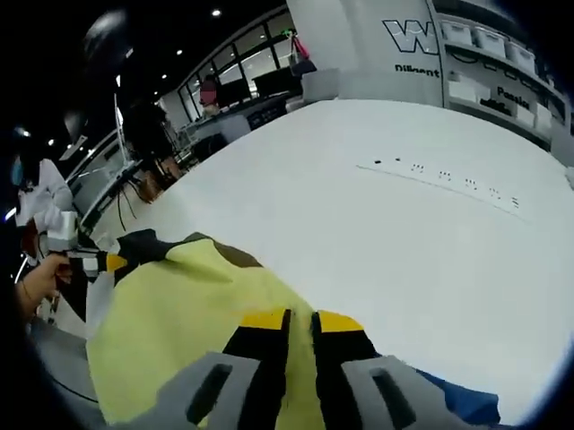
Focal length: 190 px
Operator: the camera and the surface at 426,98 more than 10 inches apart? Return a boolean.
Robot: true
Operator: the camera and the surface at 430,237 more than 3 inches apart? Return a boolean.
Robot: true
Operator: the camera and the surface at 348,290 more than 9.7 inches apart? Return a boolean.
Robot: false
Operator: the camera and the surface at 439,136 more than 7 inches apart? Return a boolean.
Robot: true
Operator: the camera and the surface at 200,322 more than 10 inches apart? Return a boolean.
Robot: false
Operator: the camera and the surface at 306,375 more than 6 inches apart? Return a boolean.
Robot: false
